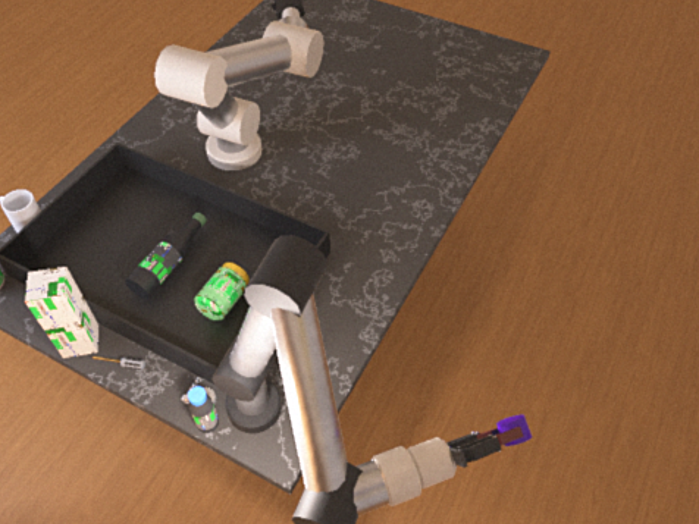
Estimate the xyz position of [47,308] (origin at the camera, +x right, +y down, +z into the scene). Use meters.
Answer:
(-0.552, 0.086, 1.194)

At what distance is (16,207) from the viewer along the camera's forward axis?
59.19 inches

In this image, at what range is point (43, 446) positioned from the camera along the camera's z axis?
1.90 metres

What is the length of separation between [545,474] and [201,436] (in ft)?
3.55

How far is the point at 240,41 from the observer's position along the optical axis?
2.00 meters

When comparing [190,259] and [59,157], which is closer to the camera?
[190,259]

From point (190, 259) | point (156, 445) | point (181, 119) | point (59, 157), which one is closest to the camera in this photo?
point (190, 259)

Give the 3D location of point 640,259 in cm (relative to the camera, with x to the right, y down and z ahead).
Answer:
(102.8, -1.0, 234.2)

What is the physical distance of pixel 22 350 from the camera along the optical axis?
2.09m

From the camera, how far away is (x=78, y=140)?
2.70 metres

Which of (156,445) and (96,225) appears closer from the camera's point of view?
(96,225)

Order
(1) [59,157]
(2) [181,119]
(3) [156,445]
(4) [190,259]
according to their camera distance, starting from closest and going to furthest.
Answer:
(4) [190,259], (2) [181,119], (3) [156,445], (1) [59,157]

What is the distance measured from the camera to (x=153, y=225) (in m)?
1.54

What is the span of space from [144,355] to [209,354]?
0.13 meters

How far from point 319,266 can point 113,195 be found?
0.93m

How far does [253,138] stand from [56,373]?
1.03 metres

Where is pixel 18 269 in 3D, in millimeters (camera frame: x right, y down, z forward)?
(-702, 16, 1383)

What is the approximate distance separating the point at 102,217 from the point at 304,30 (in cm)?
65.0

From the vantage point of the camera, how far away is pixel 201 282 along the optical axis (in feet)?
4.73

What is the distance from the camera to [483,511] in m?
1.80

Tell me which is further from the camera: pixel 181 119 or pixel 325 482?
pixel 181 119

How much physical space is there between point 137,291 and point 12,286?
289mm

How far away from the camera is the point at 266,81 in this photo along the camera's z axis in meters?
1.88
